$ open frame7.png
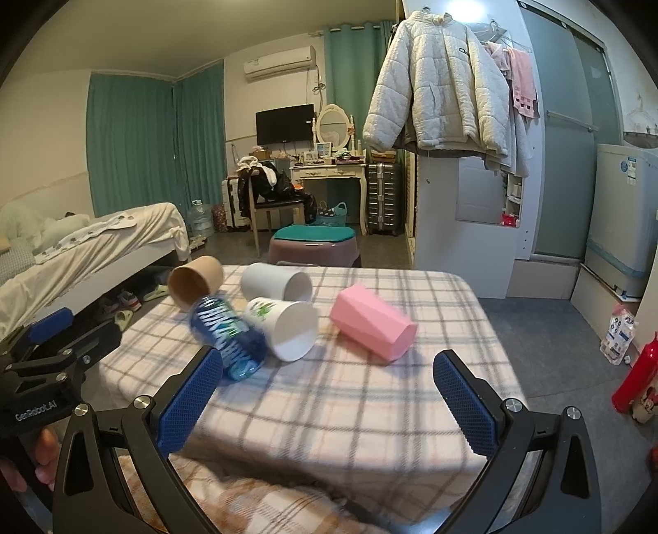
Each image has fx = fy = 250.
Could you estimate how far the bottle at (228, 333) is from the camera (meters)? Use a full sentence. The bottle at (228, 333) has a depth from the camera of 0.239 m.
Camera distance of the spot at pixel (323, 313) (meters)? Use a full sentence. The spot at pixel (323, 313) has a depth from the camera of 0.383 m.
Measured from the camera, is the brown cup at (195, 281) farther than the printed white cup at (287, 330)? Yes.
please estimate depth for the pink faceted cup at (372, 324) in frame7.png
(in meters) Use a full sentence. The image puts the pink faceted cup at (372, 324) in frame7.png at a depth of 0.278 m.
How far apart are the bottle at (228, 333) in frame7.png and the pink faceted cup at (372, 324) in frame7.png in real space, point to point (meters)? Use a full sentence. The pink faceted cup at (372, 324) in frame7.png lies at a distance from the bottle at (228, 333) in frame7.png of about 0.155 m.
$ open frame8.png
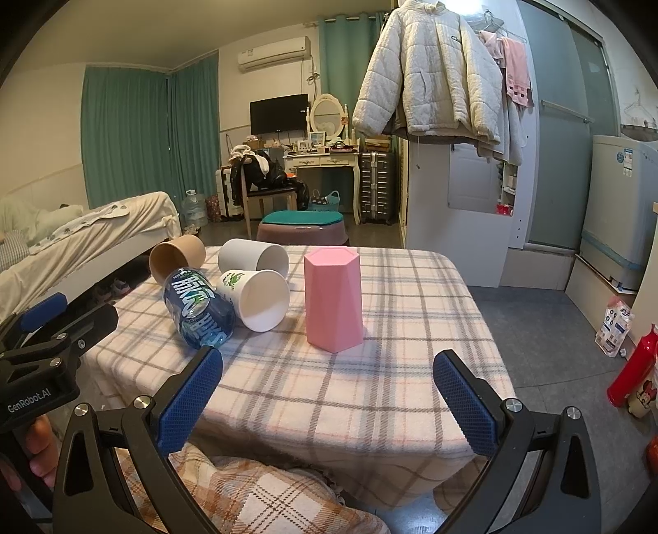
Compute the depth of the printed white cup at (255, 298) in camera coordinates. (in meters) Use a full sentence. The estimated depth of the printed white cup at (255, 298) from the camera is 0.271 m.
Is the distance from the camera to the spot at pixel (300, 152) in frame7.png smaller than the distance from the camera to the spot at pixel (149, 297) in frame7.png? No.
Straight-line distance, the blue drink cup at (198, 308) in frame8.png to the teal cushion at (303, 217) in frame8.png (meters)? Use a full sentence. The vector from the blue drink cup at (198, 308) in frame8.png to the teal cushion at (303, 217) in frame8.png has a length of 0.736 m.
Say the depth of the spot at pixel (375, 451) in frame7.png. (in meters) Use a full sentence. The scene depth at the spot at pixel (375, 451) in frame7.png is 0.177 m.
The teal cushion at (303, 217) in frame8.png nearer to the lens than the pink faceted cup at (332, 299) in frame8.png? No.
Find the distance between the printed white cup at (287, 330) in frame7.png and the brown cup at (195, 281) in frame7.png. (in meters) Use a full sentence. The segment joining the printed white cup at (287, 330) in frame7.png and the brown cup at (195, 281) in frame7.png has a length of 0.278 m.
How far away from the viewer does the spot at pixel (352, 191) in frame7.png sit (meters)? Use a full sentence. Measured from the camera, the spot at pixel (352, 191) in frame7.png is 2.483 m away.
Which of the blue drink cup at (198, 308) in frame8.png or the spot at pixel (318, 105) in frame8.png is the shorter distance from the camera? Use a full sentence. Of the blue drink cup at (198, 308) in frame8.png and the spot at pixel (318, 105) in frame8.png, the camera is closer to the blue drink cup at (198, 308) in frame8.png.
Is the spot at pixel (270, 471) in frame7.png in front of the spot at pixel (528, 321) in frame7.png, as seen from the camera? Yes.
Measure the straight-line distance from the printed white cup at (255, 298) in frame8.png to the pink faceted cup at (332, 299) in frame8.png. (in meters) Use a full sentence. A string stretched from the printed white cup at (255, 298) in frame8.png to the pink faceted cup at (332, 299) in frame8.png would measure 0.092 m.
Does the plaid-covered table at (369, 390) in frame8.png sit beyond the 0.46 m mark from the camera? No.
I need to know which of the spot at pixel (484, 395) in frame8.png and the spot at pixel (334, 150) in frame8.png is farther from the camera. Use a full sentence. Out of the spot at pixel (484, 395) in frame8.png and the spot at pixel (334, 150) in frame8.png, the one further from the camera is the spot at pixel (334, 150) in frame8.png.
